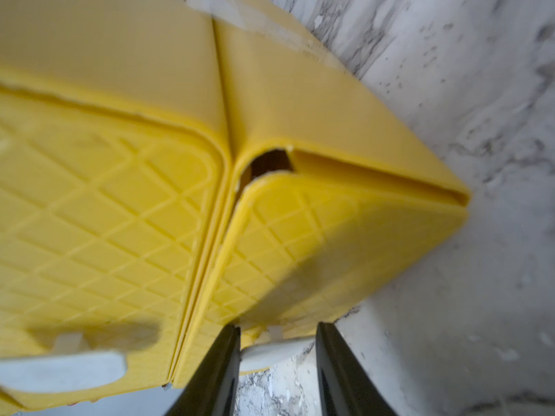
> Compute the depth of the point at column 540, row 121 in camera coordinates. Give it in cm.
approx. 6.4 cm
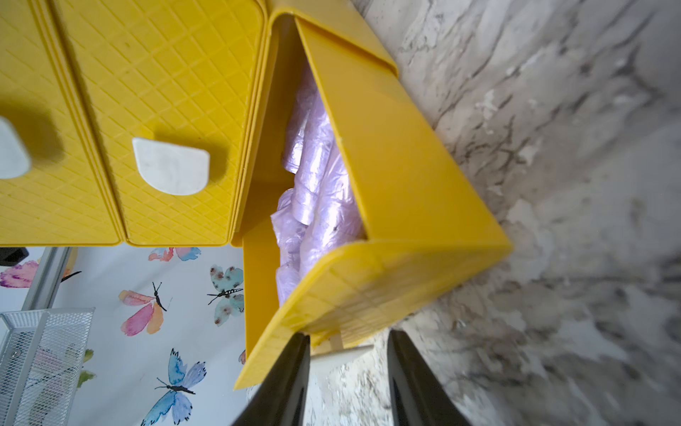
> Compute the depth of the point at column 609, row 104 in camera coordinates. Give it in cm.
approx. 6.5 cm
